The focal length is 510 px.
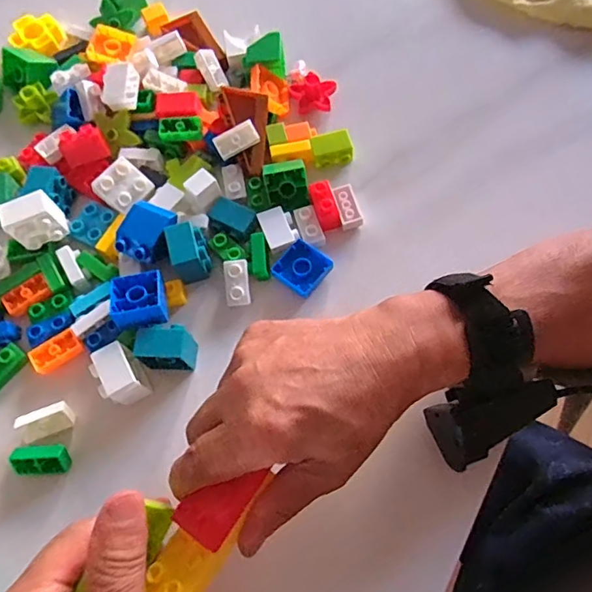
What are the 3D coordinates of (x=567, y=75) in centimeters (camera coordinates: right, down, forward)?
(23.7, -19.2, 43.6)

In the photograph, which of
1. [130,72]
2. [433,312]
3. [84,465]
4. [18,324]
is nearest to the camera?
[433,312]

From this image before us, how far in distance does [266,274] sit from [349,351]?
0.424 ft

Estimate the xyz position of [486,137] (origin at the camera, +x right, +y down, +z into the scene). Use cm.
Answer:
(16.1, -13.4, 42.6)

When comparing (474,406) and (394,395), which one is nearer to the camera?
(394,395)

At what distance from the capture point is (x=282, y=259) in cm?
37.3

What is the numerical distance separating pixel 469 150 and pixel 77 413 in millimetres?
360

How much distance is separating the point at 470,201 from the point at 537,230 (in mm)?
59

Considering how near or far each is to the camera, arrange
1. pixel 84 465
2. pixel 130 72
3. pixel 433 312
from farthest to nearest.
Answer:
1. pixel 130 72
2. pixel 84 465
3. pixel 433 312

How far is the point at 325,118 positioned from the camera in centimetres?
43.3

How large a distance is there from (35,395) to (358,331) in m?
0.227

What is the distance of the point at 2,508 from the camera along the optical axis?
33.5cm

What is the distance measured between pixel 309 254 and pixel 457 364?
0.145 metres

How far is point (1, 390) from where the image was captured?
1.174ft

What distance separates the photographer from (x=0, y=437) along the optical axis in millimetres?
350

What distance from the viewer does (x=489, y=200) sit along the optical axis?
16.57 inches

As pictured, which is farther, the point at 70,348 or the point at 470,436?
the point at 70,348

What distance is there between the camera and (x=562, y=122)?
42.1 centimetres

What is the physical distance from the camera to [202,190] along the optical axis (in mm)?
382

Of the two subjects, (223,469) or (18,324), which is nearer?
(223,469)

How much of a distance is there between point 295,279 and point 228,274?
0.153 ft

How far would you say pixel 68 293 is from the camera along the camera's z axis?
1.240 ft

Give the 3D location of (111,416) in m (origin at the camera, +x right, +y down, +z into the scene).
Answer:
(-0.121, 0.081, 0.351)
